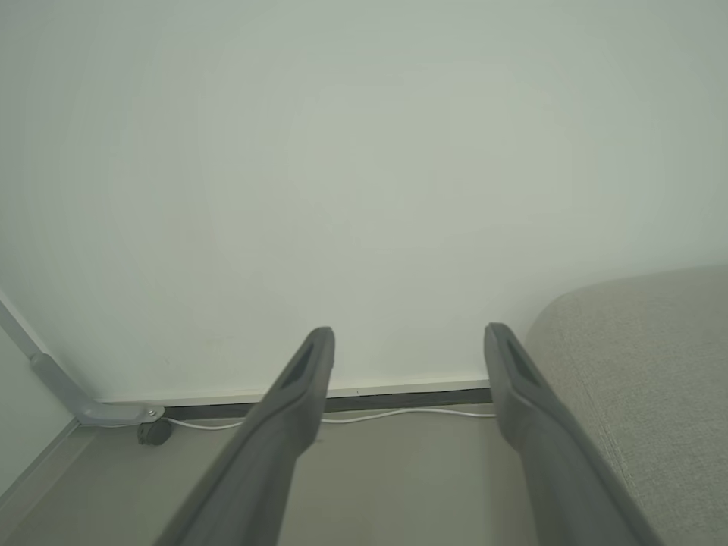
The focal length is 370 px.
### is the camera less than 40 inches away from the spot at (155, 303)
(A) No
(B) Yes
B

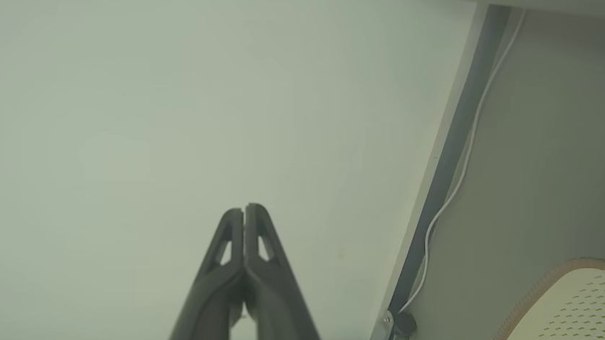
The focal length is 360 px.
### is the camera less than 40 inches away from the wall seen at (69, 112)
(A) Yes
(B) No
A

